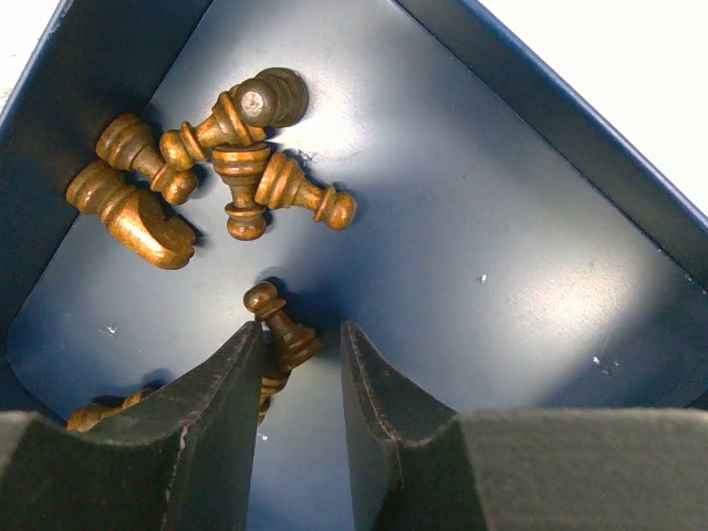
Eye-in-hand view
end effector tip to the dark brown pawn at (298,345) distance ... 0.5 centimetres
